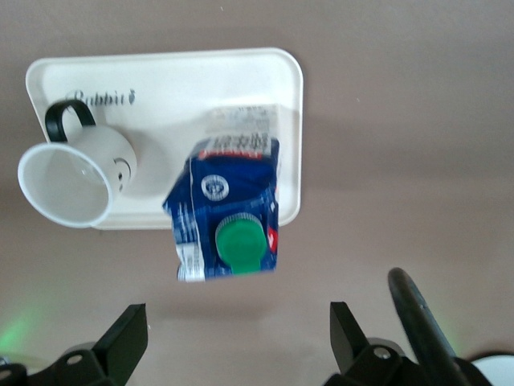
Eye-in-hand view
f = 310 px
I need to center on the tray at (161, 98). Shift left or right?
It's left for the tray at (161, 98).
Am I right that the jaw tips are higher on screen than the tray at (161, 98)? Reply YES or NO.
NO.
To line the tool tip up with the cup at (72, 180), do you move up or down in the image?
That's a move up.
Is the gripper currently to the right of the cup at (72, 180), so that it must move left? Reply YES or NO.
YES
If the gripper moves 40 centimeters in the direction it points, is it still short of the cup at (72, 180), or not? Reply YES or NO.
NO
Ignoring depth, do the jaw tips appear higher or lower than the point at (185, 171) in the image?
In the image, the jaw tips appear lower than the point at (185, 171).
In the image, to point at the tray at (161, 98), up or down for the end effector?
Move the hand up.
